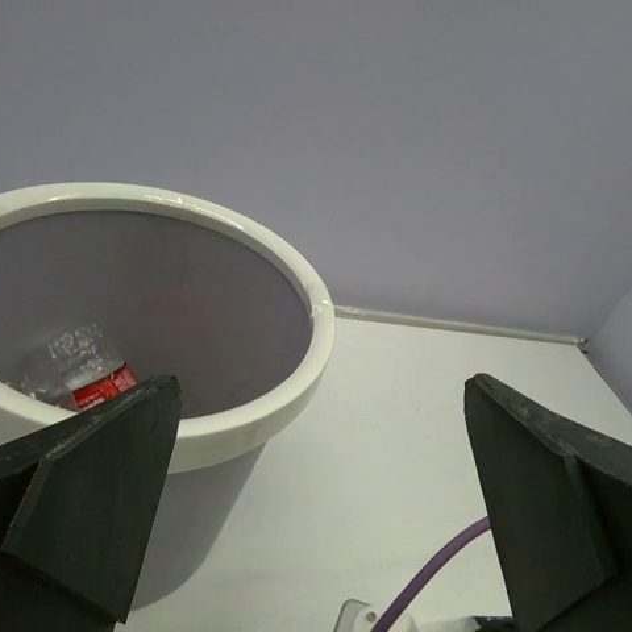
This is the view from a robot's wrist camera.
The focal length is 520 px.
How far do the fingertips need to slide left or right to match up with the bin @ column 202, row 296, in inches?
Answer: Left 4.6 inches.
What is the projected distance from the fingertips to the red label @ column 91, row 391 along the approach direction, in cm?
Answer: 13.2 centimetres.
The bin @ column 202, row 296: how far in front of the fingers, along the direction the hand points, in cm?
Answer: 22.4 centimetres.
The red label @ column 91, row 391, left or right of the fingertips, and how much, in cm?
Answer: Left 19.2 centimetres.
